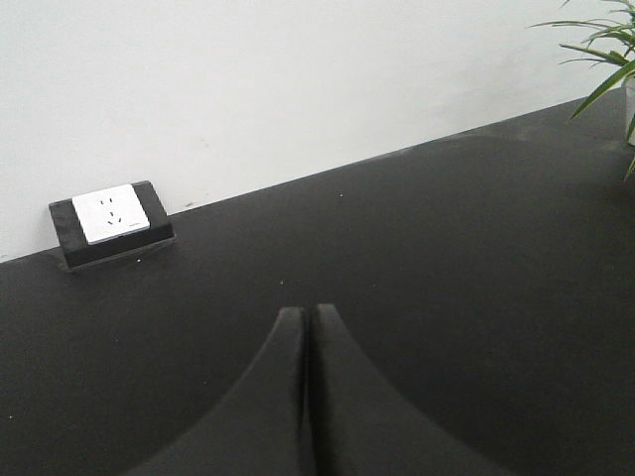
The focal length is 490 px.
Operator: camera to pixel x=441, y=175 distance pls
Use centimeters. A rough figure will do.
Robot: 88 cm.
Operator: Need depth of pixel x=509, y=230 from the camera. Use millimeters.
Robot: Roughly 663 mm from the viewpoint.
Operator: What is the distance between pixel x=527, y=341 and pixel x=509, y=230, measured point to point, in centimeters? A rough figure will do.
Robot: It's about 24 cm.
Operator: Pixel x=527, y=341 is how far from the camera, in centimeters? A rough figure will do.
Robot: The camera is 46 cm from pixel x=527, y=341.
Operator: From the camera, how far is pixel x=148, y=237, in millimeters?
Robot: 705 mm or so.
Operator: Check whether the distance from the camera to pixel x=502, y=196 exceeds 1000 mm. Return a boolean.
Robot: False
